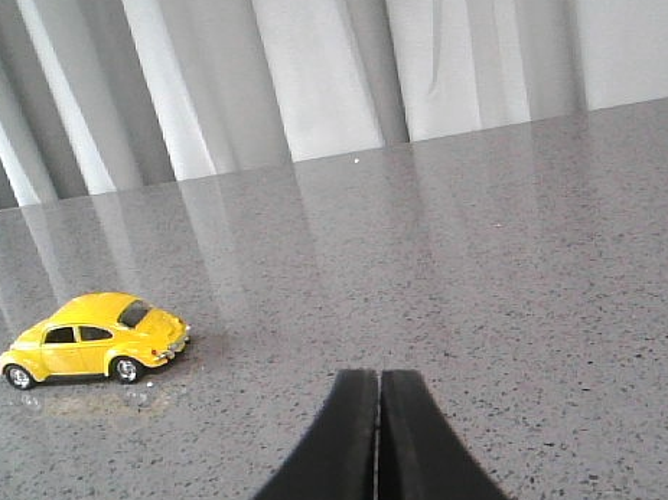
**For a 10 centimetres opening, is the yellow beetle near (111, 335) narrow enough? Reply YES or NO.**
YES

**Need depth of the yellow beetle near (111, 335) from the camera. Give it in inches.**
approximately 15.2 inches

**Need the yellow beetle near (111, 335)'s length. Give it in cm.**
approximately 9.8 centimetres

